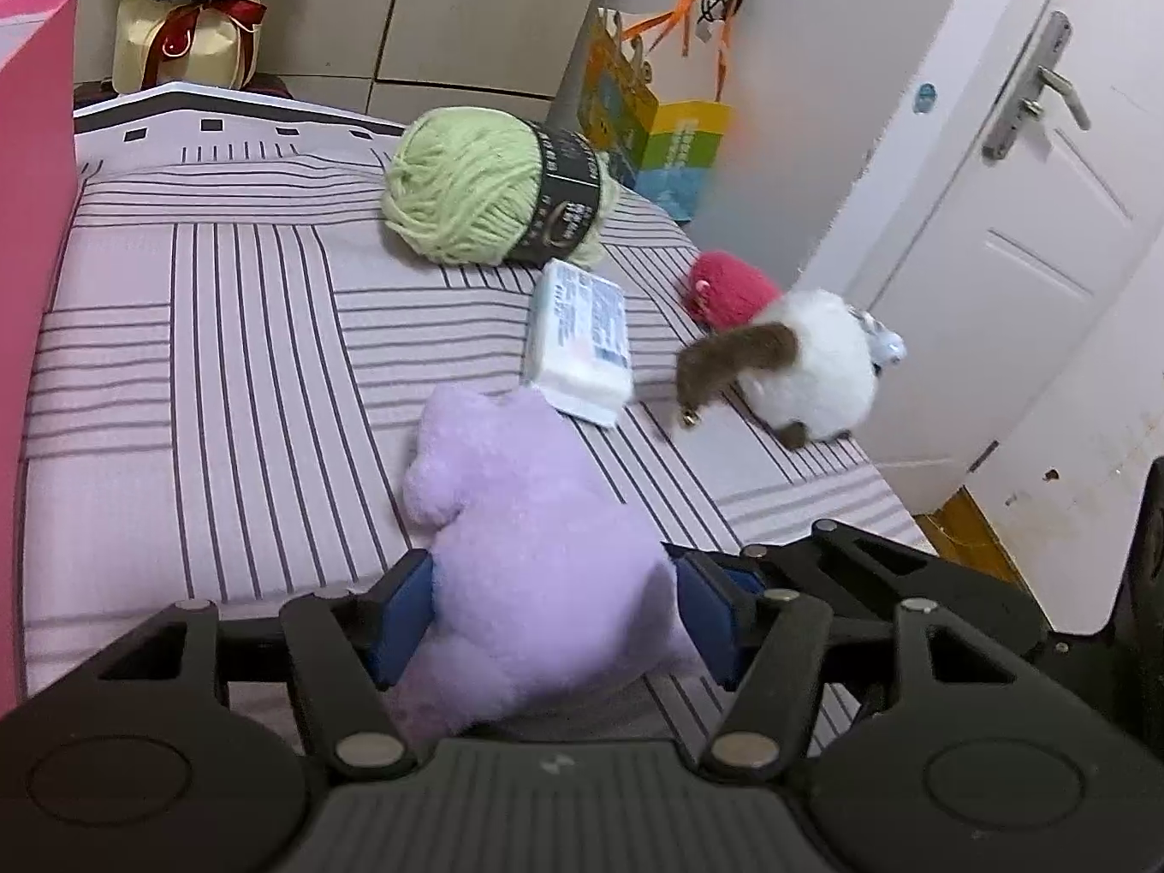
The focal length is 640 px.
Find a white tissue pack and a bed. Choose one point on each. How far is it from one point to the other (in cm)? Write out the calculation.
White tissue pack: at (579, 341), depth ≈ 27.0 cm
Bed: at (219, 368), depth ≈ 21.8 cm
Offset across the image ≈ 13.8 cm
Depth offset = 27.0 - 21.8 = 5.2 cm
Distance = sqrt(offset across the image^2 + depth offset^2) = sqrt(13.8^2 + 5.2^2) = 14.7 cm
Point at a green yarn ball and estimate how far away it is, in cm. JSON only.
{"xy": [487, 187], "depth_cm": 26.2}
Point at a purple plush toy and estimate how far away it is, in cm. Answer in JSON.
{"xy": [537, 565], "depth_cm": 15.0}
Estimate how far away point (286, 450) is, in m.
0.205
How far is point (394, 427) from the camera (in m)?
0.229
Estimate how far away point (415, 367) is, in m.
0.255
